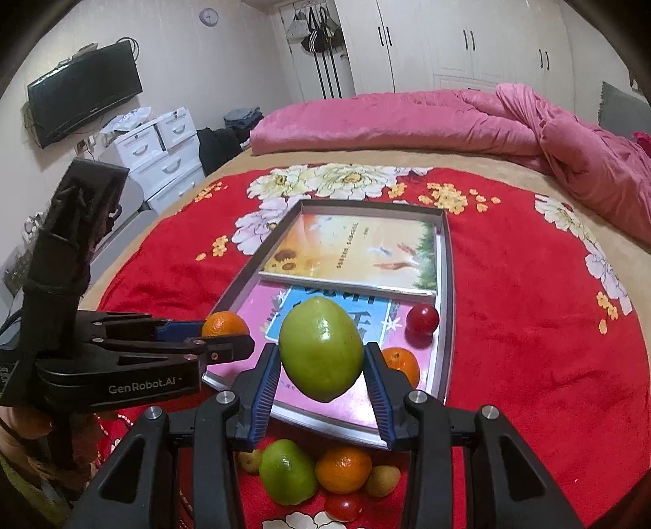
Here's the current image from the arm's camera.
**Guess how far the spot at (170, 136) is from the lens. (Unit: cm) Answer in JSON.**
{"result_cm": 106.7}

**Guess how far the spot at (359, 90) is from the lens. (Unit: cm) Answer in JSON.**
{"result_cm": 193.5}

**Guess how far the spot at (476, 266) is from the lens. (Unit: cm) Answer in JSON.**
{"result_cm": 25.6}

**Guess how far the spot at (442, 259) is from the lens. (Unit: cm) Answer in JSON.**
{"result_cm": 26.6}

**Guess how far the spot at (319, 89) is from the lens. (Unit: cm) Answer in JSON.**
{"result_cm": 250.5}

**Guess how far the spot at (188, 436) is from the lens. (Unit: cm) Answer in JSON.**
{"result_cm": 6.1}

